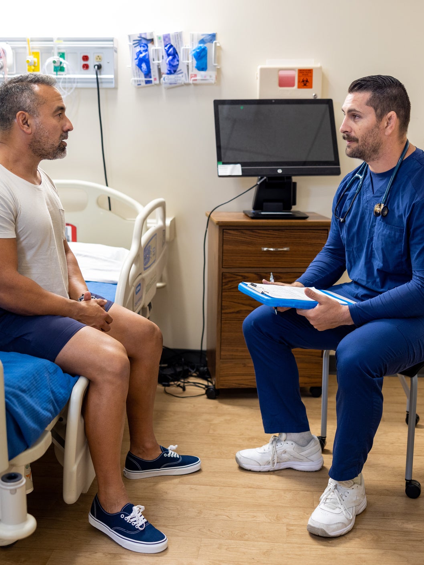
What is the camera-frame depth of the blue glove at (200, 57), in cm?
297.1
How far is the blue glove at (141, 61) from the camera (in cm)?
298.6
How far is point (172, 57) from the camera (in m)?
2.979
